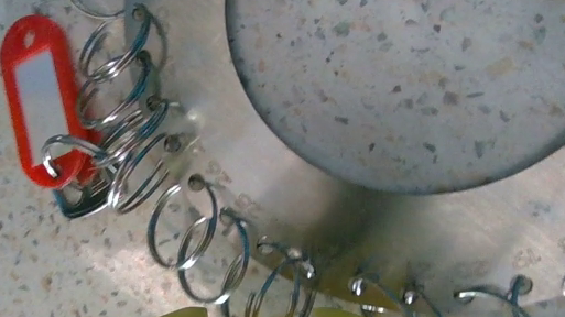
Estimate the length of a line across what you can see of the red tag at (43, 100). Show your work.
Physical span: about 4.9 cm
Endpoints: (26, 17), (61, 186)
Apparent span = sqrt((61 - 26)^2 + (186 - 17)^2) = 173 px
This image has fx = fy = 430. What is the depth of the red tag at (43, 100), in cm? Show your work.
Distance = focal length * physical span / apparent span = 430 * 4.9 / 173 = 12.2 cm
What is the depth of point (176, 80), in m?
0.111
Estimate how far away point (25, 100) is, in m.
0.119
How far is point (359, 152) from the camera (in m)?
0.101
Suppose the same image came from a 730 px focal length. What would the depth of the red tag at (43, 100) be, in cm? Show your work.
Distance = focal length * physical span / apparent span = 730 * 4.9 / 173 = 20.7 cm
